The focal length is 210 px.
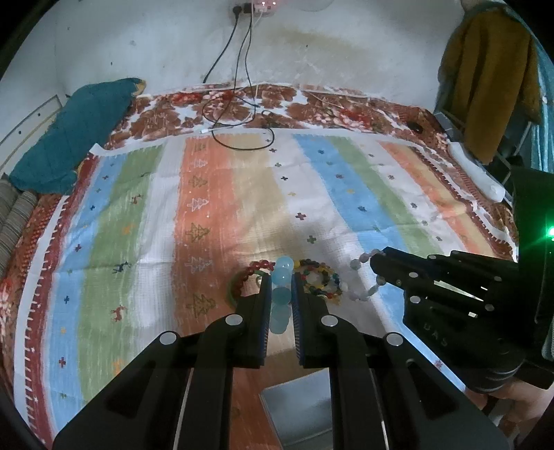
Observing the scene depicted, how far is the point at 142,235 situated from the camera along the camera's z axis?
315mm

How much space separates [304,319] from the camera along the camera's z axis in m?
0.08

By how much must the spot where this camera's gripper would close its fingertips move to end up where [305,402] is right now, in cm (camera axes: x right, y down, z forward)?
(3.0, 17.3, 6.1)

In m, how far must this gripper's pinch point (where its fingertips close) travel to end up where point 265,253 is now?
0.20

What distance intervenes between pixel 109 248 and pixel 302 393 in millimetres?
379

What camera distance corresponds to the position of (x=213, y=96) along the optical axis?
0.69m

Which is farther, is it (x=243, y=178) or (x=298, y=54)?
(x=298, y=54)

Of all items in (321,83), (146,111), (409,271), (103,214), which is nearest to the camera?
(409,271)

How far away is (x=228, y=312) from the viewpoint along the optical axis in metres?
0.26

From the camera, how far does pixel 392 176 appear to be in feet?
1.78

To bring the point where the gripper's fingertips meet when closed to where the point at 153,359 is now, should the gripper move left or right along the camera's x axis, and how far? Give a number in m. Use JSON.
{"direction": "left", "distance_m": 0.042}

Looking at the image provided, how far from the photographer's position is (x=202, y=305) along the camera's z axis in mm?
260

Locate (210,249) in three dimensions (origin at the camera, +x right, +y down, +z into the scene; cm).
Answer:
(-11.1, 3.2, 32.3)

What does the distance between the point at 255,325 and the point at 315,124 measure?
2.441ft

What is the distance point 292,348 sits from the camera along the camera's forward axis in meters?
0.24

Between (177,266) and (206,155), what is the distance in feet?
1.00

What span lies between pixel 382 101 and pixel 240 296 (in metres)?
1.12

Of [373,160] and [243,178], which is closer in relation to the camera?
[243,178]

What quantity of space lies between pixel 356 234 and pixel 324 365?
1.112ft

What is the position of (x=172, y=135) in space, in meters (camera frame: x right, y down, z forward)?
(-0.326, -0.281, 0.539)

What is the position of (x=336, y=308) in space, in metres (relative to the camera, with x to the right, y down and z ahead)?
(0.080, 0.116, 0.286)

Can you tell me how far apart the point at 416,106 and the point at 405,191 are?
2.726ft

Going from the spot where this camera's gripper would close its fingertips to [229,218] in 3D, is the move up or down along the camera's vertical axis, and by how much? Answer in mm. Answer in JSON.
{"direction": "up", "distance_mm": 52}

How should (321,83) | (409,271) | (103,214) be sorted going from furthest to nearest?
(321,83)
(103,214)
(409,271)

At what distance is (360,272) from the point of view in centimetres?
32.5

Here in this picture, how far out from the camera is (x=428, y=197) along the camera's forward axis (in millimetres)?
510

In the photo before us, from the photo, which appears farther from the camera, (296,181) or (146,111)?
(146,111)
